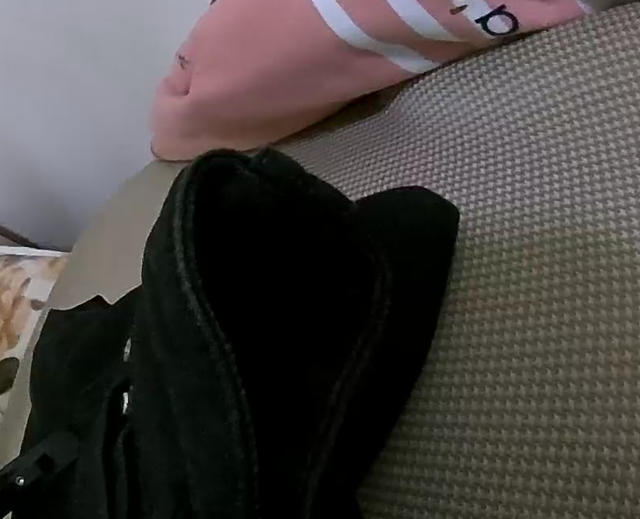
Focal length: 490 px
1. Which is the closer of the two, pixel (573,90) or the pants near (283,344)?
The pants near (283,344).
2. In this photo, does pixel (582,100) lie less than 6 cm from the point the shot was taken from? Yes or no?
No.
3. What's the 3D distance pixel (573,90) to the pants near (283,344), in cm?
12.4 cm.
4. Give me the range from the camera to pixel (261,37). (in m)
0.194 m.
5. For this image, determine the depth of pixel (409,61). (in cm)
18.4 cm.
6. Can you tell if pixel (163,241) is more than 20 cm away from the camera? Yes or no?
No.
